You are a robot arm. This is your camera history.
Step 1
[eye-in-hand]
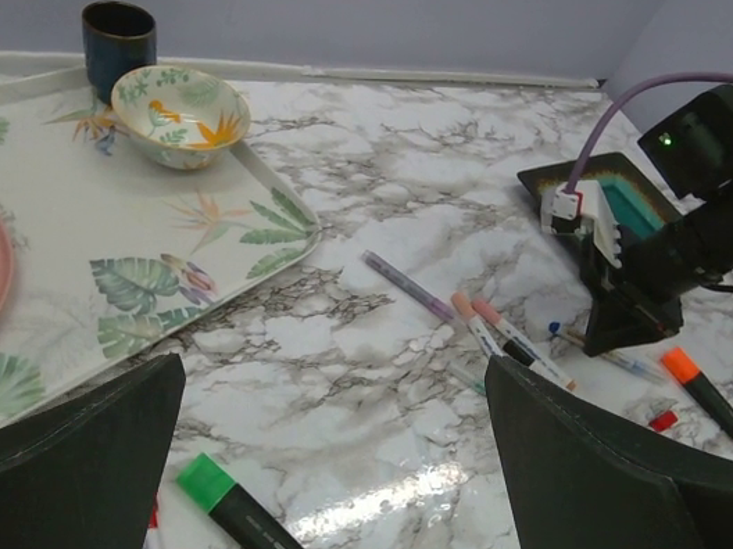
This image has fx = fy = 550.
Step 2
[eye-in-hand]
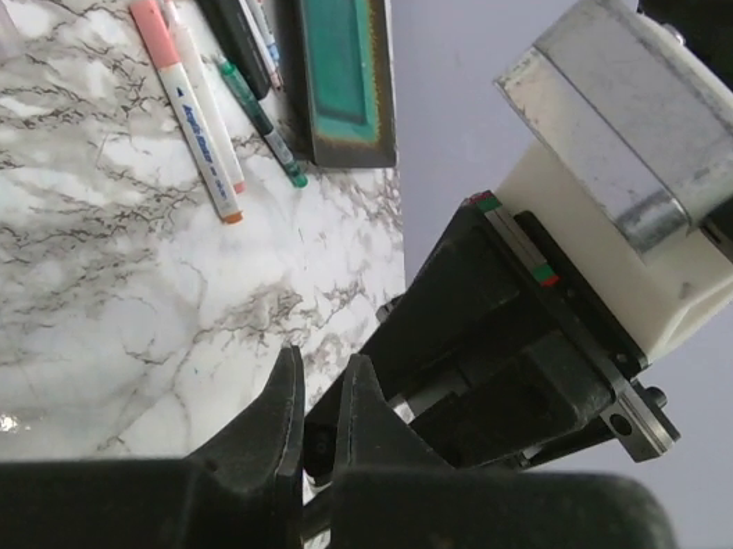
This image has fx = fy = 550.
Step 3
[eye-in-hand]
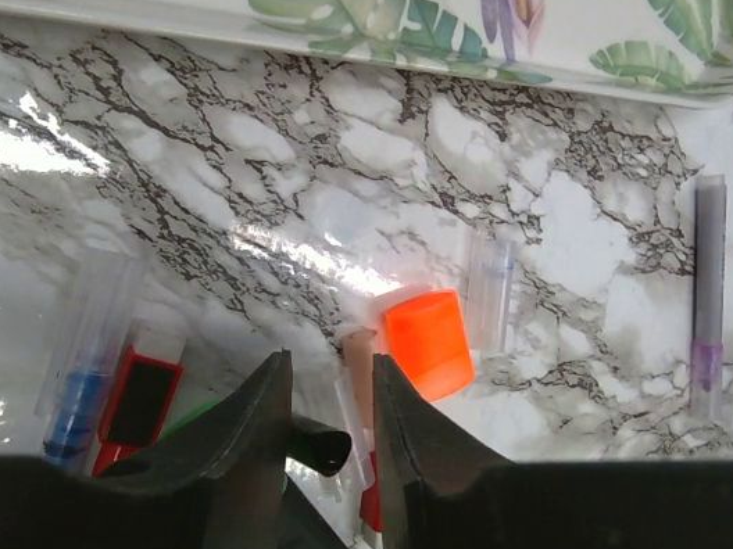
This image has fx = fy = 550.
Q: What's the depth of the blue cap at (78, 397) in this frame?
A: 5.0 inches
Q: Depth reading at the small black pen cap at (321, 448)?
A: 5.7 inches
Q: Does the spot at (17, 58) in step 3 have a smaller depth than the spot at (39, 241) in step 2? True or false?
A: true
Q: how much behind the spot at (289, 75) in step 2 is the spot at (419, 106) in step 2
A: 12.6 inches
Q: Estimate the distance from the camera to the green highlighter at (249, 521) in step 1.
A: 13.5 inches
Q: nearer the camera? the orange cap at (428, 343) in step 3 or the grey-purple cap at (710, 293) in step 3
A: the orange cap
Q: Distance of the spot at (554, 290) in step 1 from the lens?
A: 23.1 inches
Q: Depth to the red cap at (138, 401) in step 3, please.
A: 5.2 inches
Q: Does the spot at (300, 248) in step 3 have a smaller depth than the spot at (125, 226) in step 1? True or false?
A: true
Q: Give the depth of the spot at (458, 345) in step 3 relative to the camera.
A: 7.0 inches
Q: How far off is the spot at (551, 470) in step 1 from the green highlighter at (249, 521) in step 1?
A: 11.6 inches
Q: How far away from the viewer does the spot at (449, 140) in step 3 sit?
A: 7.3 inches
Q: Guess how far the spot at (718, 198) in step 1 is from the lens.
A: 16.3 inches
